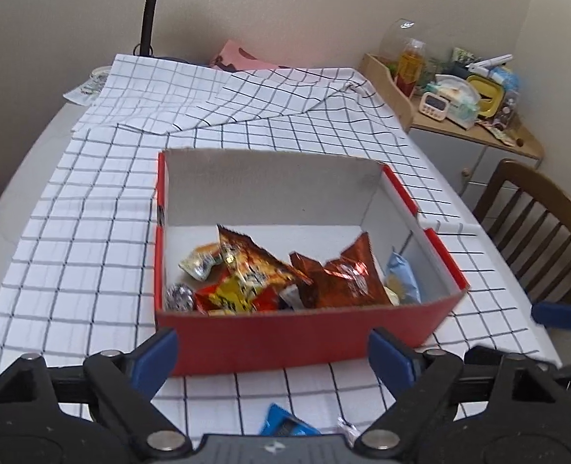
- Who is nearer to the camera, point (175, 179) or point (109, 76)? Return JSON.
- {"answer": "point (175, 179)"}
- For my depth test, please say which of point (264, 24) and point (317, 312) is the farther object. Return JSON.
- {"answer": "point (264, 24)"}
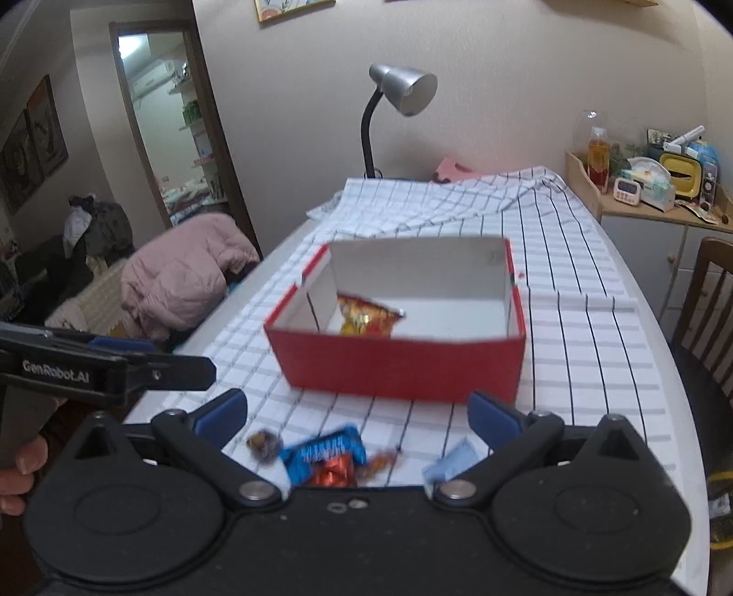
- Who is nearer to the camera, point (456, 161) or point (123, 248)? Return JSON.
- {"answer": "point (456, 161)"}
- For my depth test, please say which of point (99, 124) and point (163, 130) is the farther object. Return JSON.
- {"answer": "point (163, 130)"}
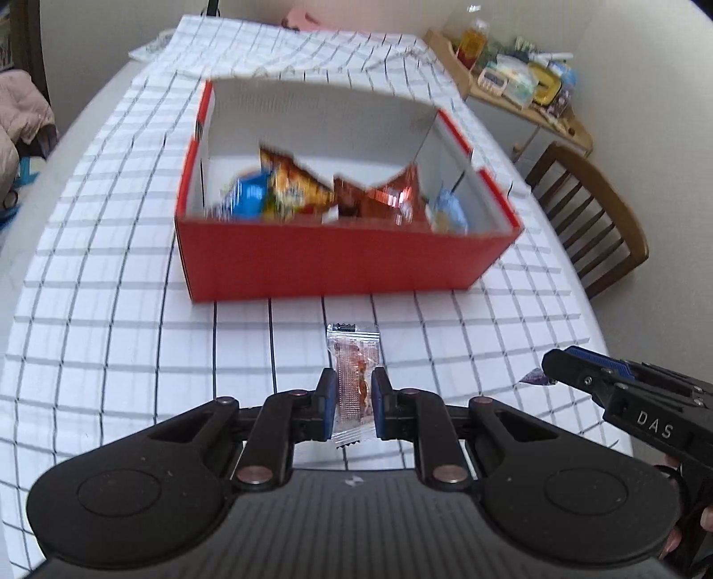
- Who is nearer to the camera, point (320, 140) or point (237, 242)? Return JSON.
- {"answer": "point (237, 242)"}
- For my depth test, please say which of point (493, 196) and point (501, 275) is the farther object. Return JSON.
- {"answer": "point (501, 275)"}
